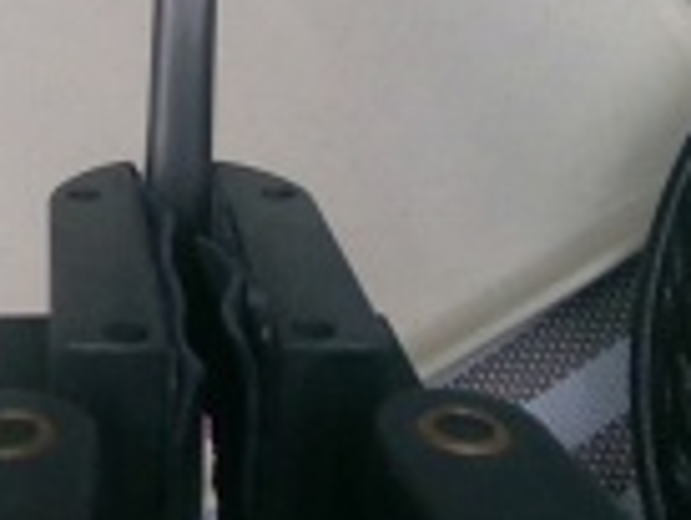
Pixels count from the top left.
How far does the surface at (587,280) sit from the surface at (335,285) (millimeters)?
My estimate is 142 mm.

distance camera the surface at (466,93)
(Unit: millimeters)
Its depth is about 239 mm.

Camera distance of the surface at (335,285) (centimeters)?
Approximately 8.7 cm.

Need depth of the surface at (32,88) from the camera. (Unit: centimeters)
Approximately 22.8 cm.

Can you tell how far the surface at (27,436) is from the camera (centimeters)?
Close to 6.9 cm.

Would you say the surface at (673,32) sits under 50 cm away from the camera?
yep

